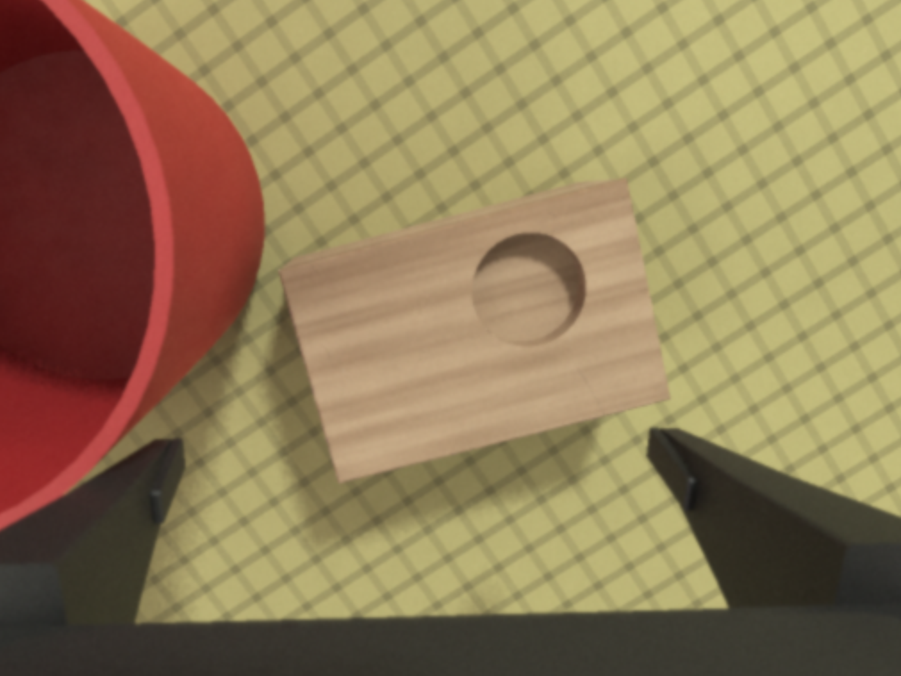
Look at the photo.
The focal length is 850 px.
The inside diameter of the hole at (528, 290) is 26 millimetres.
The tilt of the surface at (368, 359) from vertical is 90°.
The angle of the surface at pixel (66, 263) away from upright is 90°.
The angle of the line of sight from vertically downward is 11°.
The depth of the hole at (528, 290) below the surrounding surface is 8 millimetres.
